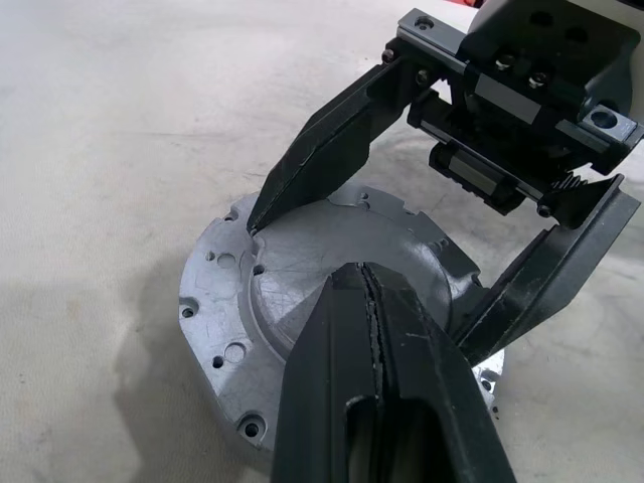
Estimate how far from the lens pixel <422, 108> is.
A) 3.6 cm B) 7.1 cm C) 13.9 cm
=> C
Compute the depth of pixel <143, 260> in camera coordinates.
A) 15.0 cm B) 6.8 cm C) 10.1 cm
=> A
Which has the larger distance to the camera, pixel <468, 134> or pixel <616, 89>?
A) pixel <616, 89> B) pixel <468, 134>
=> B
